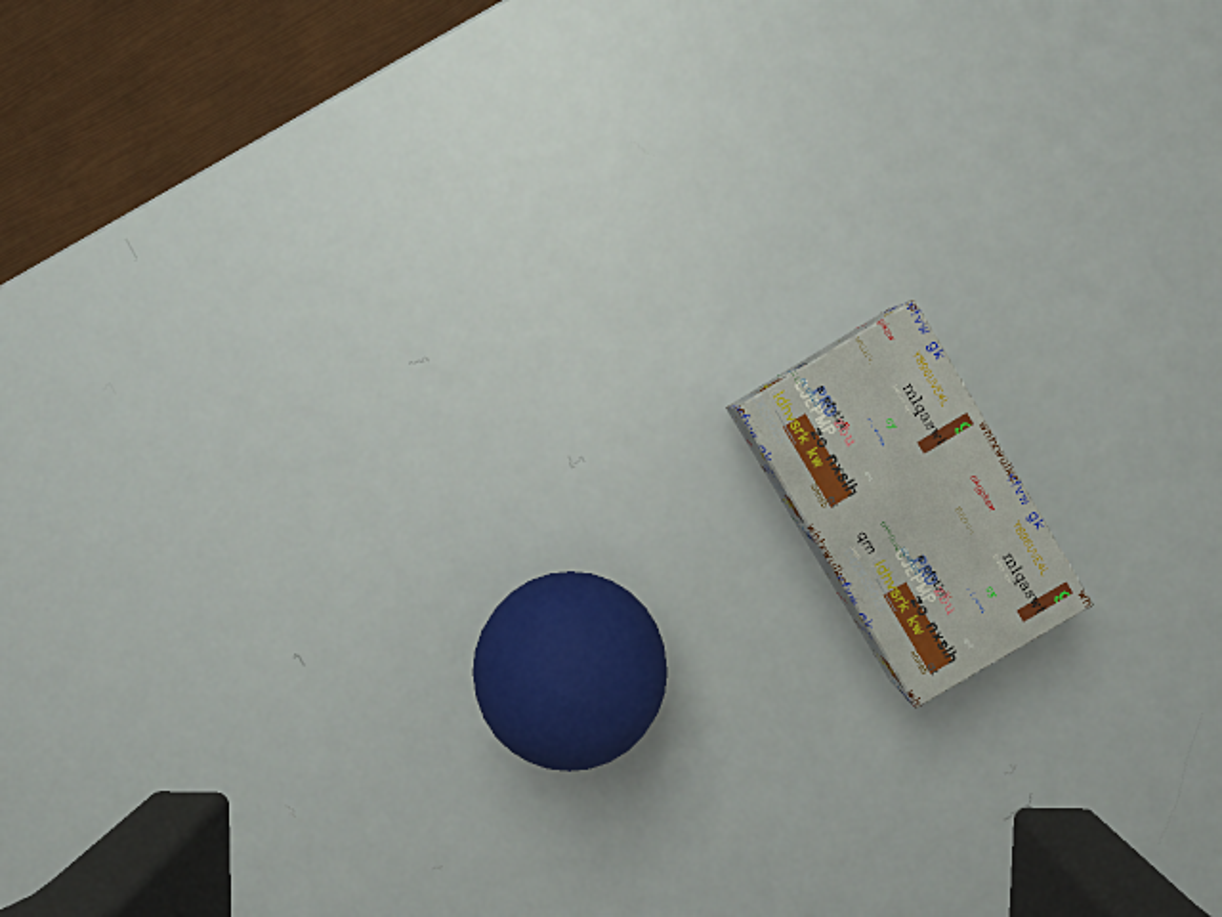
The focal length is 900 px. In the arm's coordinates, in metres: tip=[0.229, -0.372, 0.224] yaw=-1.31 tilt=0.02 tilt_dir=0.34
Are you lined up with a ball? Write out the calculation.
Ball: at (569, 671)
Spot straight below the gripper: (622, 616)
Offset right in the image ~ -0.014 m
Offset up in the image ~ -0.013 m
Image right, in the arm's axes = (cos(yaw), sin(yaw)) = (cos(-1.31), sin(-1.31)) = (0.258, -0.966)
Image up, in the arm's axes = (-sin(yaw), cos(yaw)) = (0.966, 0.258)
Move = offset right * image right + offset up * image up = -0.014 * (0.258, -0.966) + (-0.013) * (0.966, 0.258) = (-0.016, 0.010) m
New position = tip + move = (0.229, -0.372) + (-0.016, 0.010) = (0.213, -0.362) m
Distance to move = sqrt((-0.016)**2 + 0.010**2) = 0.019 m
Lined up (within 0.02 m)? 0.019 < 0.02, so yes
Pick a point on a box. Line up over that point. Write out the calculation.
Box: at (909, 503)
Spot straight below the gripper: (622, 616)
Offset right in the image ~ 0.087 m
Offset up in the image ~ 0.032 m
Image right, in the arm's axes = (cos(yaw), sin(yaw)) = (cos(-1.31), sin(-1.31)) = (0.258, -0.966)
Image up, in the arm's axes = (-sin(yaw), cos(yaw)) = (0.966, 0.258)
Move = offset right * image right + offset up * image up = 0.087 * (0.258, -0.966) + 0.032 * (0.966, 0.258) = (0.053, -0.076) m
New position = tip + move = (0.229, -0.372) + (0.053, -0.076) = (0.282, -0.448) m
Distance to move = sqrt(0.053**2 + (-0.076)**2) = 0.093 m
Already lined up (within 0.02 m)? 0.093 >= 0.02, so no
